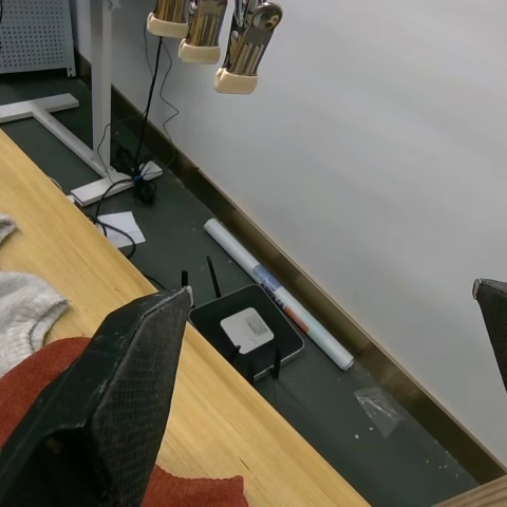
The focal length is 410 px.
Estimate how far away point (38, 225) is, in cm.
33.6
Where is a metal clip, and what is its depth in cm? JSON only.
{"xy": [256, 20], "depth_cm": 18.0}
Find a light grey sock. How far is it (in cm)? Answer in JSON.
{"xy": [10, 308], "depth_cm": 26.9}
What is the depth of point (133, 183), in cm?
124.8
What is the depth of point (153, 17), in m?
0.23
